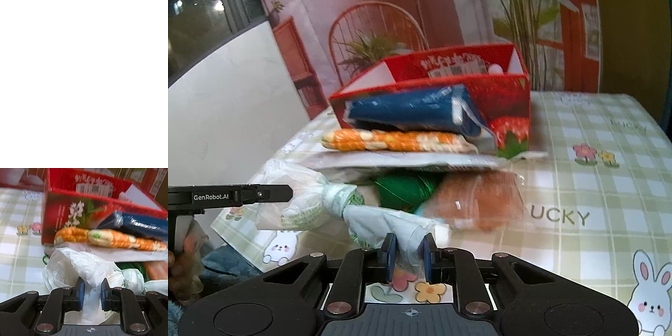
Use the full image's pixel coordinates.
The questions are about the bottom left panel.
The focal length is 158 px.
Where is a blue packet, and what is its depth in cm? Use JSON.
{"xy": [145, 226], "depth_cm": 25.3}
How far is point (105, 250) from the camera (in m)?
0.232
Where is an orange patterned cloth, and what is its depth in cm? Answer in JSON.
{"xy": [111, 238], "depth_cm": 22.5}
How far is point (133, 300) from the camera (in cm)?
8.5
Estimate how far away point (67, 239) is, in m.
0.265
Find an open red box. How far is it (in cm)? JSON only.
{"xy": [73, 210], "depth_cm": 30.4}
